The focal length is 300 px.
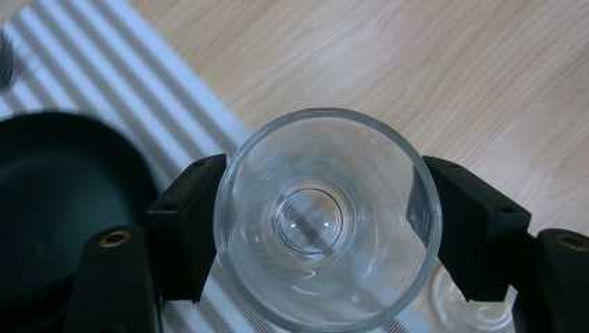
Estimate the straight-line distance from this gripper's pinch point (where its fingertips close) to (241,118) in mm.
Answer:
151

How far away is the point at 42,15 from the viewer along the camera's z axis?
11.18 inches

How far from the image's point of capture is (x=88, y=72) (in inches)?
10.53

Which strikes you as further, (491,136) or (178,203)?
(491,136)

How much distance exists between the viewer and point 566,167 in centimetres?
21.9

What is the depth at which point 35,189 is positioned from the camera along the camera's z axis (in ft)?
0.779

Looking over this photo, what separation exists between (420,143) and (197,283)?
0.201 meters

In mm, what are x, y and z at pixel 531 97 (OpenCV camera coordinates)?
(183, -54, 231)

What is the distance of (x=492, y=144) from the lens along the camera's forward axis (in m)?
0.226

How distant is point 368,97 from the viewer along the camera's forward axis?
0.241 meters

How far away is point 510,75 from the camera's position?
236 millimetres

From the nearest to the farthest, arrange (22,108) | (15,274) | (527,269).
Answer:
(527,269) → (15,274) → (22,108)

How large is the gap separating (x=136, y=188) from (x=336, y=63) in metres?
0.186

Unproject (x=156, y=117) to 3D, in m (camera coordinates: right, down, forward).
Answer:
(-0.116, -0.042, 0.253)

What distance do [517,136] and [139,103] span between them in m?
0.304

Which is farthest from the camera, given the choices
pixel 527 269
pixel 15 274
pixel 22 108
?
pixel 22 108

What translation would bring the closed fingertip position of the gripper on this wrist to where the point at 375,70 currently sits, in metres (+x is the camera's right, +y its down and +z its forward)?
(0.057, -0.086, 0.132)

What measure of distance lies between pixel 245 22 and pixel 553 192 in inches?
10.89

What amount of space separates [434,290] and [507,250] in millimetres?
159

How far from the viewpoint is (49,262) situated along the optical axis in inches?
8.96

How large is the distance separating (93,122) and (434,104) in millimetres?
261

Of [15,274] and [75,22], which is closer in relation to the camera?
[15,274]

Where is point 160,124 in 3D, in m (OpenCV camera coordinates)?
(-0.112, -0.036, 0.251)

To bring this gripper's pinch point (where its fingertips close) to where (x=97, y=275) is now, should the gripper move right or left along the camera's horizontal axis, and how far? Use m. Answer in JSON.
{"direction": "left", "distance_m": 0.047}

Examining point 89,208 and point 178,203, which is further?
point 89,208

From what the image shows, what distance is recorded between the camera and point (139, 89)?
259mm

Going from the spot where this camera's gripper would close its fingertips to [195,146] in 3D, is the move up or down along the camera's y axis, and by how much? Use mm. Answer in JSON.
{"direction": "up", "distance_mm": 24}
